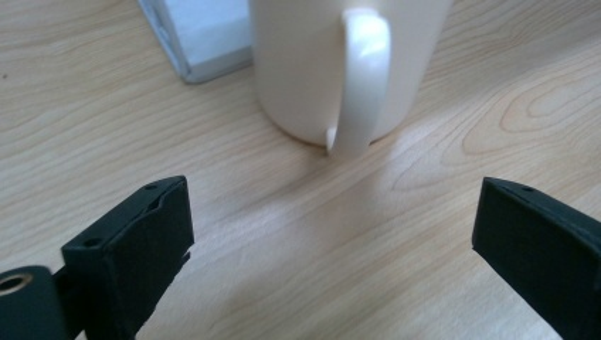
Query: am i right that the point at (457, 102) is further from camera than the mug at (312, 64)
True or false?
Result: true
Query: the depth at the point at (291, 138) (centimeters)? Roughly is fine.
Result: 16 cm.
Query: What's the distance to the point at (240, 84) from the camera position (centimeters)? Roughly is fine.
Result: That's 18 cm.
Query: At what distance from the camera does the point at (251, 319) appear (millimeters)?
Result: 116 mm.
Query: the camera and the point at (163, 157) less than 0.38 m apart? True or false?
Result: true
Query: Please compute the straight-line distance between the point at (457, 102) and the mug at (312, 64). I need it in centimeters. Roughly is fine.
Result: Looks like 10 cm.
